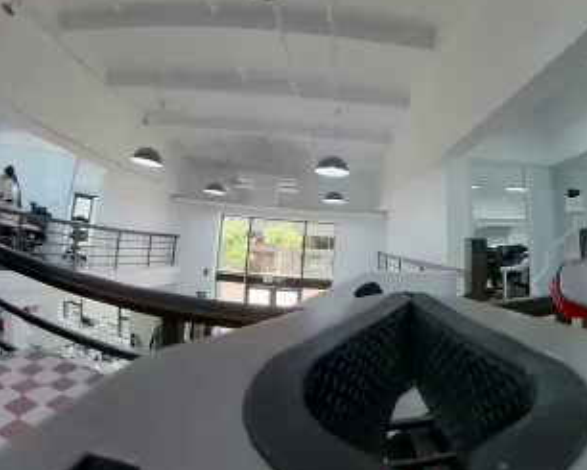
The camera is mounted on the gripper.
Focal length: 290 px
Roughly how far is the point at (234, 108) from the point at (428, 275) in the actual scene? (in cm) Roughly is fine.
445 centimeters
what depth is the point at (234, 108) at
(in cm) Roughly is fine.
514 centimeters
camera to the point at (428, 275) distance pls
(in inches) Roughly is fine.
90 inches
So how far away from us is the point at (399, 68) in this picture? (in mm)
3382 millimeters
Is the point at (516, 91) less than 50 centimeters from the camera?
nope
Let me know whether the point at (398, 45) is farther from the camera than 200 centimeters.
yep
